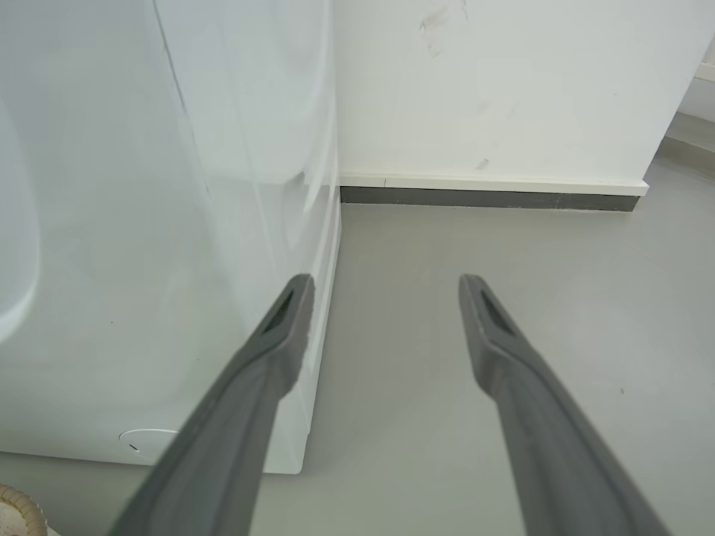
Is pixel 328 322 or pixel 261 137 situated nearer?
pixel 261 137

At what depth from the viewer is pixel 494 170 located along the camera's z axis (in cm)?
78.2

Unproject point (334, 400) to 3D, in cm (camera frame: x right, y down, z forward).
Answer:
(-3.1, 18.4, 51.7)

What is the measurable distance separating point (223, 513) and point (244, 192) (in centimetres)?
17.7

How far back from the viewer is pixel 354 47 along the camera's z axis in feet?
2.168

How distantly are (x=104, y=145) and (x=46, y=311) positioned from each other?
13.8cm

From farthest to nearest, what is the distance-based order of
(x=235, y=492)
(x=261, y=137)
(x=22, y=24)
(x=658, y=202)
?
(x=658, y=202) > (x=261, y=137) > (x=22, y=24) > (x=235, y=492)

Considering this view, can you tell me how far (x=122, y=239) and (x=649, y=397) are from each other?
64.8cm

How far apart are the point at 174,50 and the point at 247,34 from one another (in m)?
0.093

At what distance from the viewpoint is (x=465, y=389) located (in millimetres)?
518

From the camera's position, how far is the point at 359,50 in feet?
2.176

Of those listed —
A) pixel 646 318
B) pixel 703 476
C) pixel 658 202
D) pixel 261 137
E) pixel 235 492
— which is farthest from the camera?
pixel 658 202

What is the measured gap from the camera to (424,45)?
25.38 inches

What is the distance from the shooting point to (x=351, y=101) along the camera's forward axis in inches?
28.61

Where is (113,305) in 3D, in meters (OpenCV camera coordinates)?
(-0.142, 0.022, 0.222)

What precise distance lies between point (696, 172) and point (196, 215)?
1314mm

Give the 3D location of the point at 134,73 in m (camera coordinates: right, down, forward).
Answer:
(-0.079, -0.069, 0.132)

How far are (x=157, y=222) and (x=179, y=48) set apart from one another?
0.078 metres

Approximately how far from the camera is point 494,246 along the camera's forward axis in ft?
2.453

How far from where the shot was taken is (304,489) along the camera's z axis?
43.2 centimetres

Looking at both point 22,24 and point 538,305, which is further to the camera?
point 538,305

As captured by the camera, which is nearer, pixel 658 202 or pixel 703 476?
pixel 703 476

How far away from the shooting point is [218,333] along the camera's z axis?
0.775 feet
